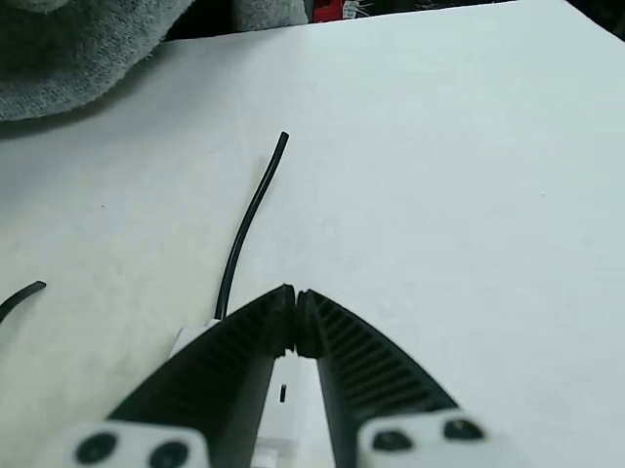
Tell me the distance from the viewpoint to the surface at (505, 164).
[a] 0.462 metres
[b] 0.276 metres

b

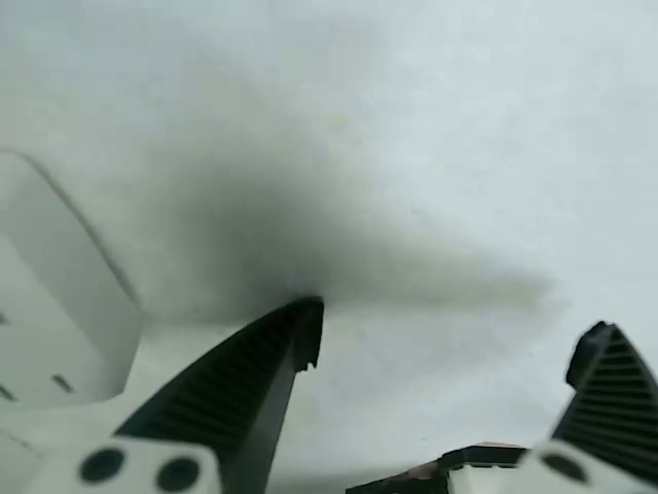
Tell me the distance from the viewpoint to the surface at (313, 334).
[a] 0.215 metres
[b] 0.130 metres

b

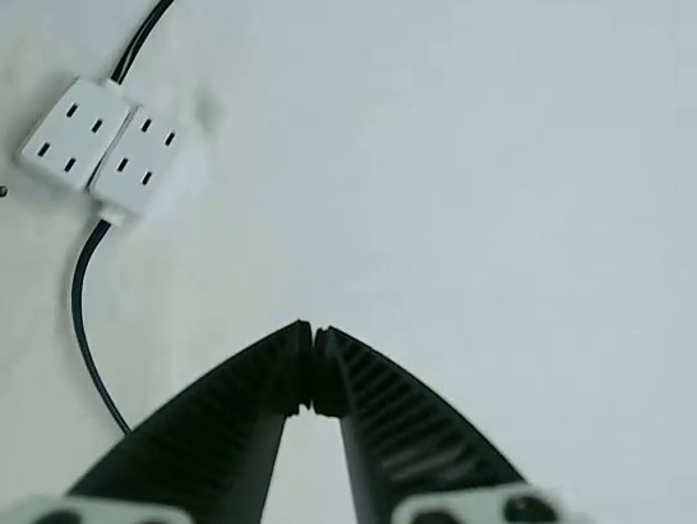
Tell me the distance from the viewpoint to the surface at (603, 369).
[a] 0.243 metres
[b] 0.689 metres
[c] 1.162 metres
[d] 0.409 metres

d

